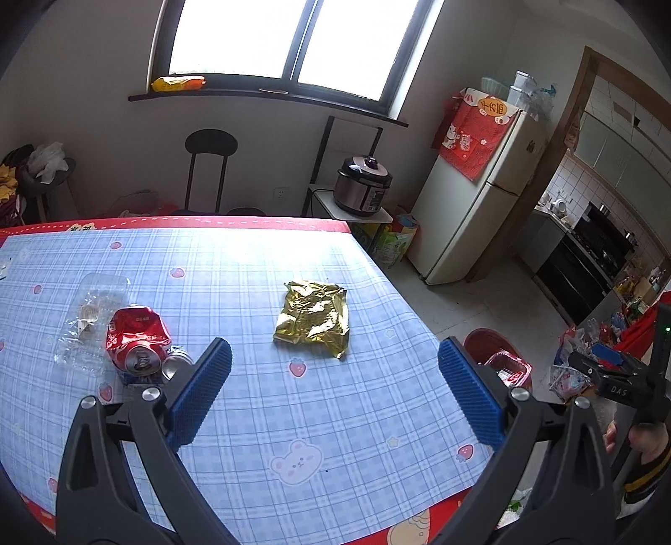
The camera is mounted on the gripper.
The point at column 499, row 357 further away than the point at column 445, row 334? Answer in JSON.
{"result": false}
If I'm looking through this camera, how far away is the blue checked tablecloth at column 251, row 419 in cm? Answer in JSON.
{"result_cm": 27.8}
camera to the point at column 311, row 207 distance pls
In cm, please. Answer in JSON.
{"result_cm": 151.0}
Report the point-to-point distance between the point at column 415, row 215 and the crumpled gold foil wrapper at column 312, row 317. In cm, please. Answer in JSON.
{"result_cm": 160.7}
